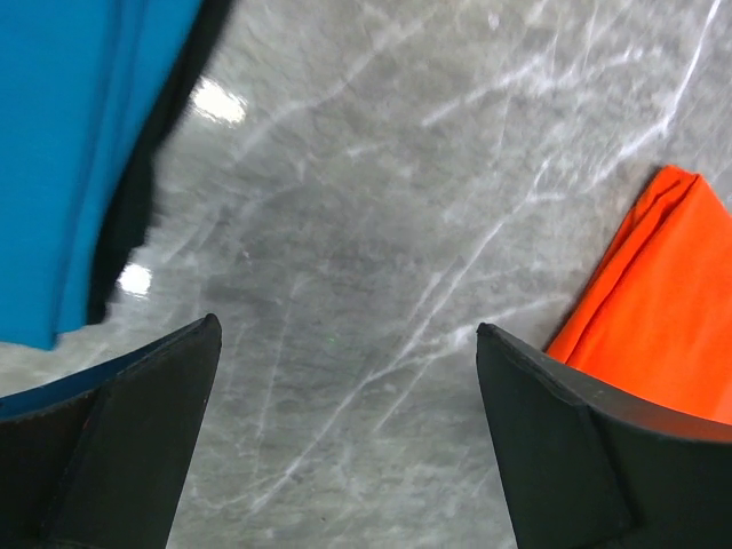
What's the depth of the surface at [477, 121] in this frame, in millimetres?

Depth: 249 millimetres.

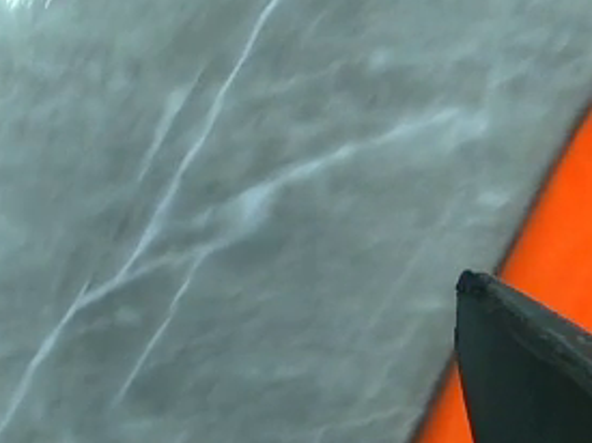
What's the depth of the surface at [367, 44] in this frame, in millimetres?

Depth: 289 millimetres.

